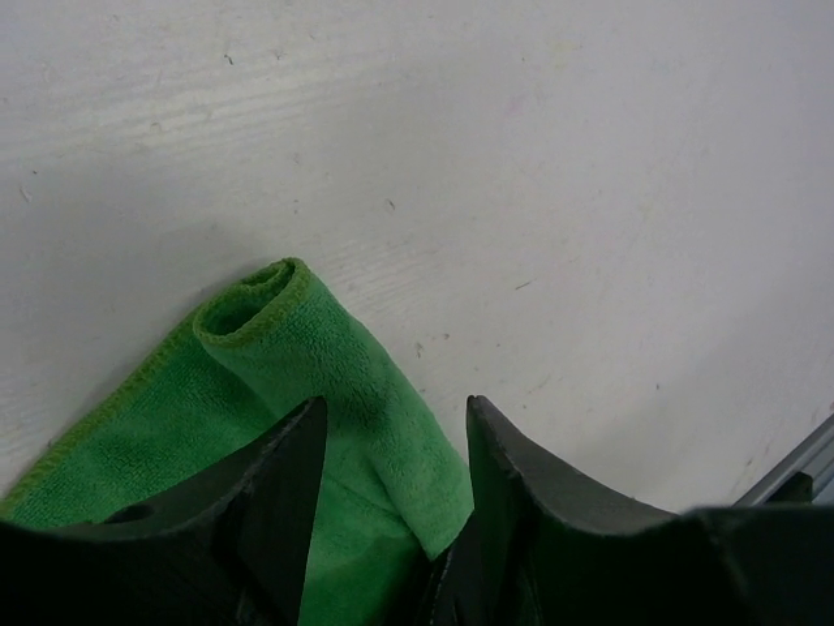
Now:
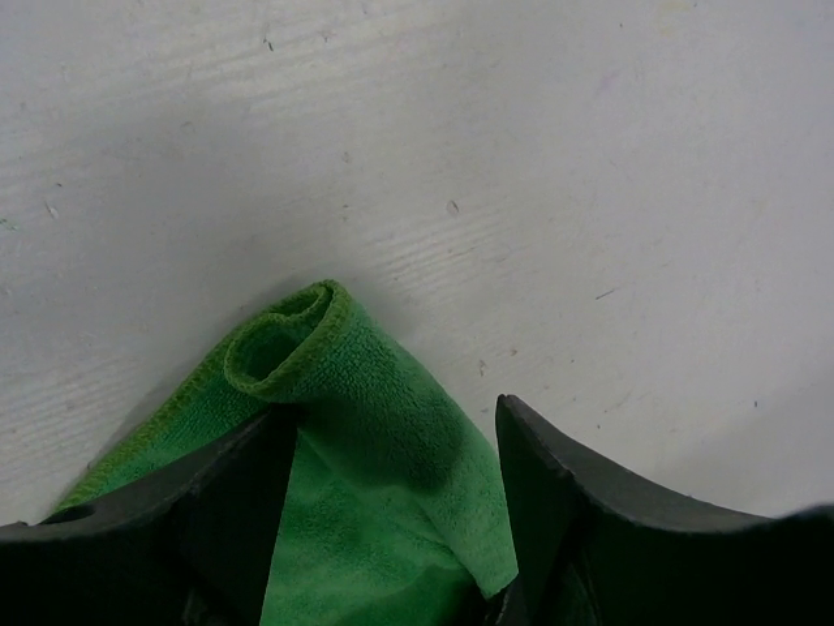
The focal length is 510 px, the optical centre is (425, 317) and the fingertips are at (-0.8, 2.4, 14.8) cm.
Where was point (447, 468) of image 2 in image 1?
[396, 420]
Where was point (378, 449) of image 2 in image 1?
[338, 399]
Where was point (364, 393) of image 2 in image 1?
[327, 344]
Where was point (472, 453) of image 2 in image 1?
[415, 410]
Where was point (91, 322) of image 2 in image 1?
[59, 303]
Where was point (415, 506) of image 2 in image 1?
[366, 464]
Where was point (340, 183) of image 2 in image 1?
[291, 180]
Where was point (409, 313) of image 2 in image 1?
[353, 300]
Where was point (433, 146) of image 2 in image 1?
[371, 152]
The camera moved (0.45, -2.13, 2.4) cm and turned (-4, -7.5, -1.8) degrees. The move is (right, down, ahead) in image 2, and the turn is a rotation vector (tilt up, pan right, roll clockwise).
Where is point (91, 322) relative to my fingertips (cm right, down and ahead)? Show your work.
Match in image 1: (59, 303)
Lens distortion: small
With the camera's turn undone = (59, 303) rotated by (4, 7.5, 1.8) degrees = (152, 260)
Shift in y = 260 - 322 = -62 px
Pixels from centre = 260 - 317 = -57 px
Depth = (focal length * move down - pixels from centre * move ahead) / shift = (510 * (-2.13) - (-57) * 2.4) / (-62) = (-1086.3 - (-136.8)) / (-62) = -949.5 / (-62) = 15.3 cm
Right of the camera = (x - centre x) * depth / focal length = (91 - 425) * 15.3 / 510 = -10.0 cm
Down from the camera = (y - centre y) * depth / focal length = (322 - 317) * 15.3 / 510 = 0.1 cm
From the fingertips = (right, down, depth) - fingertips = (-10.0, 0.1, 15.3) - (-0.8, 2.4, 14.8) = (-9.2, -2.3, 0.5) cm
Between the fingers? no
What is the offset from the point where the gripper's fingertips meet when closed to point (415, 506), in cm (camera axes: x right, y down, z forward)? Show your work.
Match in image 1: (366, 464)
Lens distortion: small
With the camera's turn undone = (366, 464) rotated by (4, 7.5, 1.8) degrees = (430, 424)
Shift in y = 424 - 506 = -82 px
Pixels from centre = 424 - 317 = 107 px
Depth = (focal length * move down - pixels from centre * move ahead) / shift = (510 * (-2.13) - 107 * 2.4) / (-82) = (-1086.3 - 256.8) / (-82) = -1343.1 / (-82) = 16.4 cm
Right of the camera = (x - centre x) * depth / focal length = (415 - 425) * 16.4 / 510 = -0.3 cm
Down from the camera = (y - centre y) * depth / focal length = (506 - 317) * 16.4 / 510 = 6.1 cm
From the fingertips = (right, down, depth) - fingertips = (-0.3, 6.1, 16.4) - (-0.8, 2.4, 14.8) = (0.5, 3.7, 1.6) cm
Between the fingers? no
